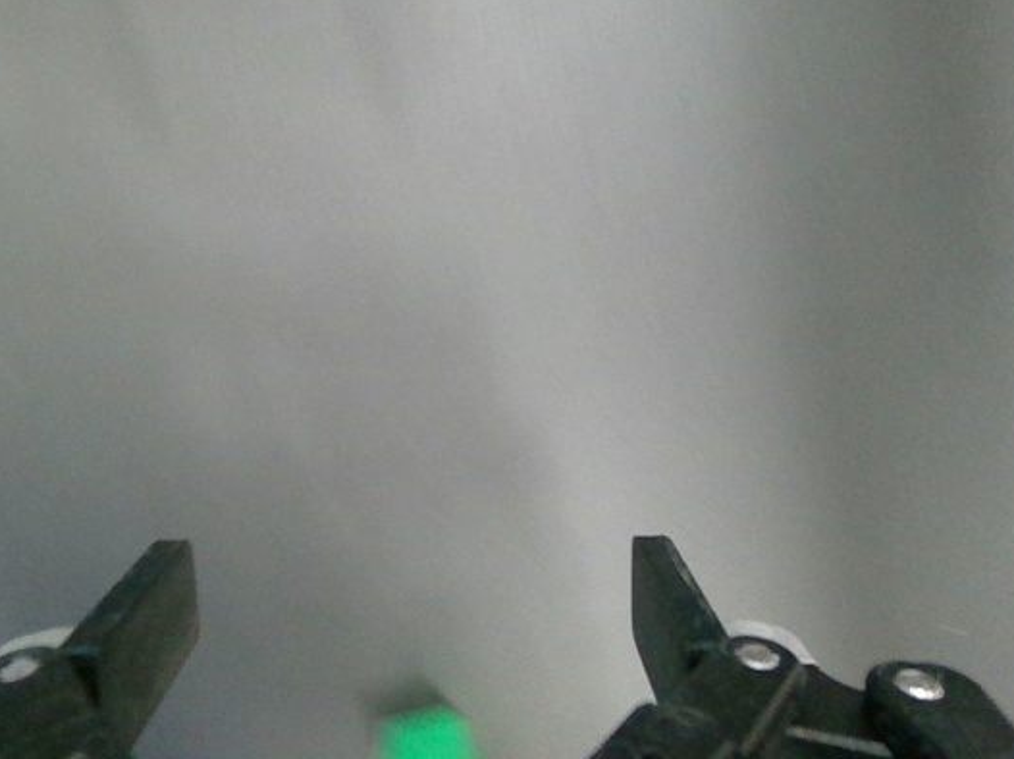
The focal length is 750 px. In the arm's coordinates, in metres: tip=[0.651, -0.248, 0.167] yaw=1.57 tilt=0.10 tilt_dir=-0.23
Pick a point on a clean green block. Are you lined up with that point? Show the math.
Clean green block: pixel (432, 731)
Spot straight below the gripper: (448, 372)
Gap right in the picture: about -0.013 m
Gap up in the picture: about -0.184 m
Picture right, in the arm's axes = (cos(yaw), sin(yaw)) = (cos(1.57), sin(1.57)) = (0.001, 1.000)
Picture up, in the arm's axes = (-sin(yaw), cos(yaw)) = (-1.000, 0.001)
Move = gap right * picture right + gap up * picture up = -0.013 * (0.001, 1.000) + (-0.184) * (-1.000, 0.001) = (0.184, -0.013) m
New position = tip + move = (0.651, -0.248) + (0.184, -0.013) = (0.835, -0.261) m
Distance to move = sqrt(0.184^2 + (-0.013)^2) = 0.184 m
Lined up (within 0.02 m)? 0.184 >= 0.02, so no
